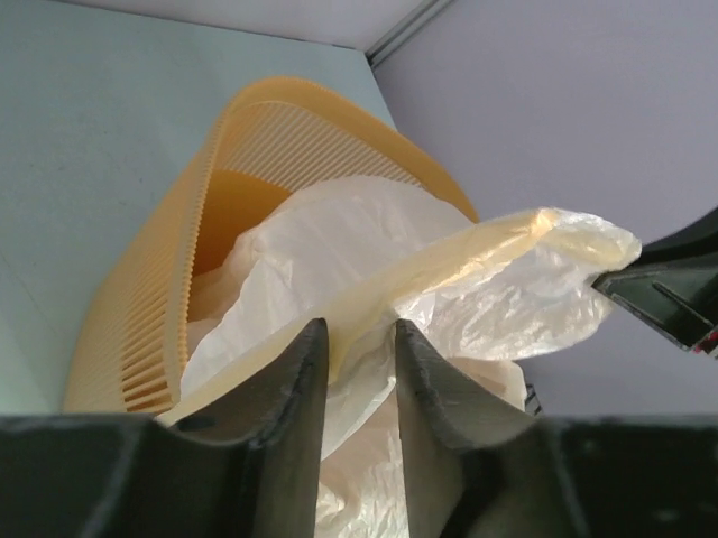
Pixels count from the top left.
<question>Would you say pixel (15, 247) or pixel (698, 406) is farther from the camera?</question>
<answer>pixel (698, 406)</answer>
<question>Would you say pixel (462, 270) or pixel (615, 118) is farther from the camera?</question>
<answer>pixel (615, 118)</answer>
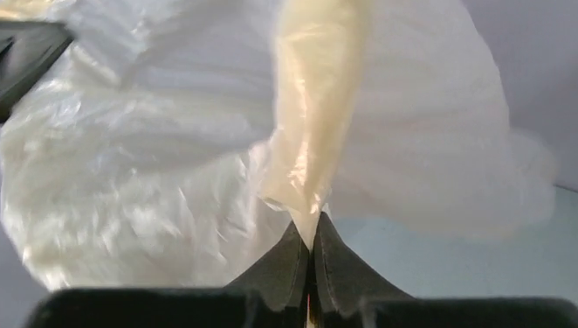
<question>Would you say pixel (68, 112) or pixel (552, 275) is farther from the camera?</question>
<answer>pixel (552, 275)</answer>
<question>Would you say pixel (1, 318) or pixel (136, 45) is farther from the camera?</question>
<answer>pixel (1, 318)</answer>
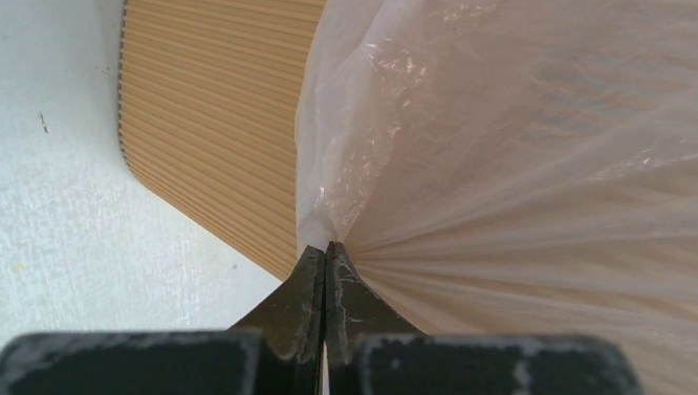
<question>Would you say pixel (91, 284) or pixel (644, 21) is farther from the camera?</question>
<answer>pixel (91, 284)</answer>
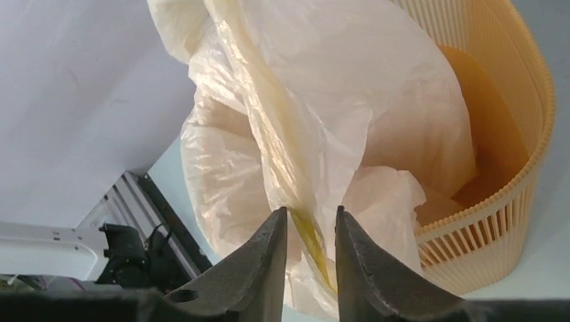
<question>Would you say pixel (438, 22) or pixel (113, 249) is farther from the camera?</question>
<answer>pixel (113, 249)</answer>
